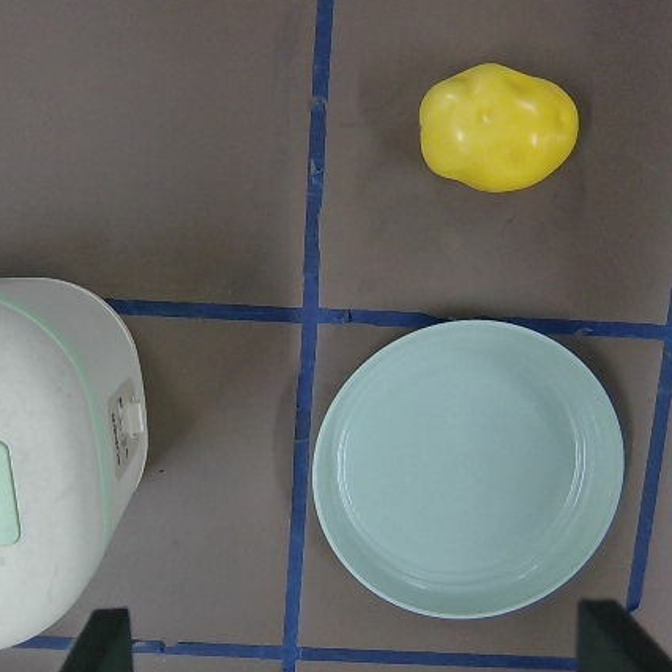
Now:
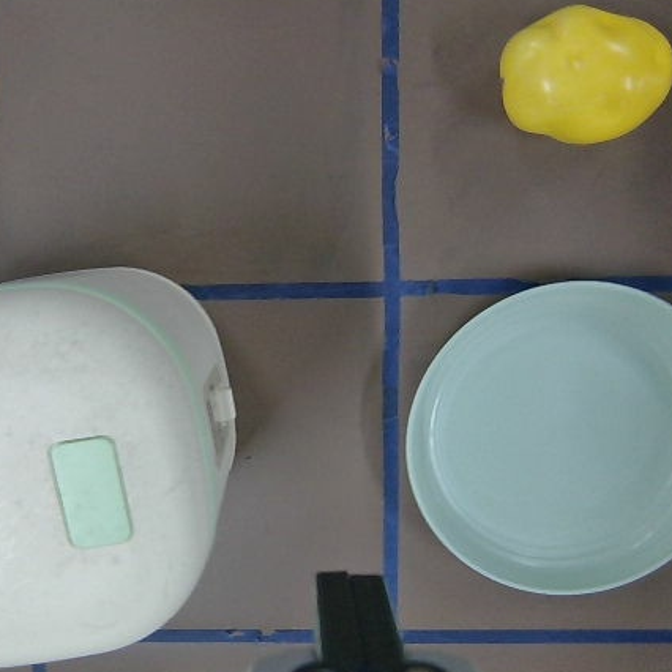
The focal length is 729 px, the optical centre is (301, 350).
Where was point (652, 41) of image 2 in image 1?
[557, 102]
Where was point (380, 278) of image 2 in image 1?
[300, 304]
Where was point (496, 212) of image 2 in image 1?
[411, 250]
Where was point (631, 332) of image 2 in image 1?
[530, 371]
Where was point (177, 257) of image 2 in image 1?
[103, 271]
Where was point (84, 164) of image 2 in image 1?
[17, 175]
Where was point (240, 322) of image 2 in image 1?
[162, 338]
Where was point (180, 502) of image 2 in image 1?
[71, 509]
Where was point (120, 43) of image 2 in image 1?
[60, 61]
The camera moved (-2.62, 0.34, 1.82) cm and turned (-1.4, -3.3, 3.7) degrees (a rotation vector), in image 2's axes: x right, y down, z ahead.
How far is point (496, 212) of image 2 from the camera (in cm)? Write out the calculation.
Same point in image 1: (411, 250)
Lens distortion: small
With the camera's turn undone = (411, 250) rotated by (1.4, 3.3, -3.7) degrees = (447, 222)
Parallax in x = 447 - 496 = -49 px
Pixels from centre = 447 - 301 = 146 px
Depth = (focal length * move right - pixels from centre * move ahead) / parallax = (729 * (-2.62) - 146 * 1.82) / (-49) = (-1909.98 - 265.72) / (-49) = -2175.7 / (-49) = 44.4 cm
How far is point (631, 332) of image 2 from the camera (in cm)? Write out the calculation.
Same point in image 1: (530, 371)
Lens distortion: small
With the camera's turn undone = (530, 371) rotated by (1.4, 3.3, -3.7) degrees = (577, 337)
Parallax in x = 577 - 631 = -54 px
Pixels from centre = 577 - 301 = 276 px
Depth = (focal length * move right - pixels from centre * move ahead) / parallax = (729 * (-2.62) - 276 * 1.82) / (-54) = (-1909.98 - 502.32) / (-54) = -2412.3 / (-54) = 44.7 cm
